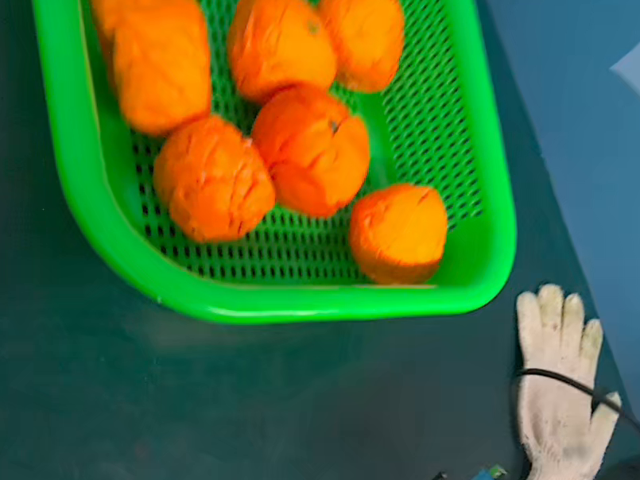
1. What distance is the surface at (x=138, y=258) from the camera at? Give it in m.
The camera is 0.243m from the surface at (x=138, y=258).
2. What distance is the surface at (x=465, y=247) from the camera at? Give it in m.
The camera is 0.362m from the surface at (x=465, y=247).
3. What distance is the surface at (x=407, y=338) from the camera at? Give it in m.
The camera is 0.401m from the surface at (x=407, y=338).
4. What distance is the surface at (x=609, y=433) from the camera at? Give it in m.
The camera is 0.460m from the surface at (x=609, y=433).
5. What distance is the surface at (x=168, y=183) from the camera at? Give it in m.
The camera is 0.309m from the surface at (x=168, y=183).
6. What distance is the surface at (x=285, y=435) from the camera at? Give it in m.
The camera is 0.337m from the surface at (x=285, y=435).
